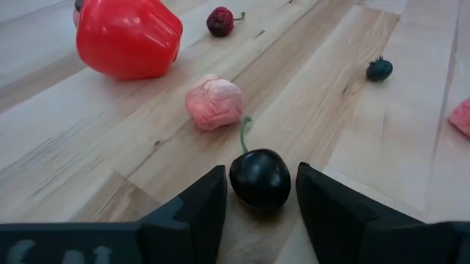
<question>Sorting by position in the frame with the lowest in the image listed first, which of the red fruit seen at (219, 22) or the pink ball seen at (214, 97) comes first?</question>
<answer>the pink ball</answer>
<question>Suppose a sound pulse were emitted from the camera. Which would it hit sooner, the red fruit seen at (219, 22) or the pink ball?</question>
<answer>the pink ball</answer>
<question>Which would a lidar pulse from the camera bounce back from sooner: the red fruit seen at (219, 22) or the pink ball?</question>
<answer>the pink ball</answer>
<question>If you pan a magnifier downward starting at the photo's top edge, which of the red fruit seen at (219, 22) or the pink ball does it pass over first?</question>
<answer>the red fruit</answer>
